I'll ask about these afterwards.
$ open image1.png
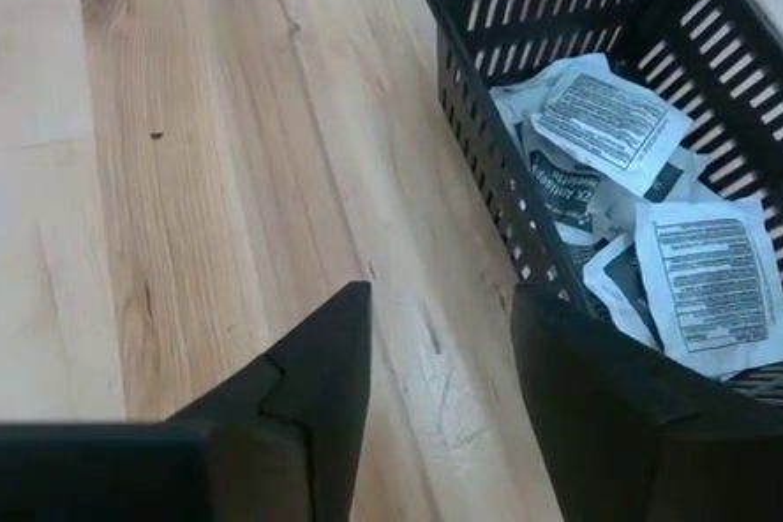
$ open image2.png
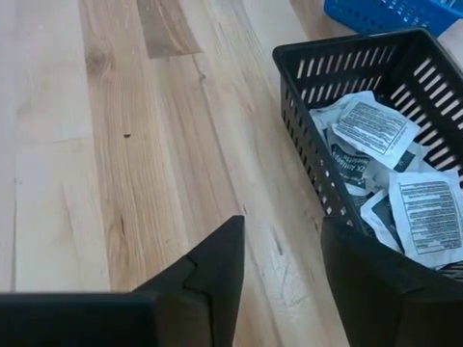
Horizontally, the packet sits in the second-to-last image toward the right.
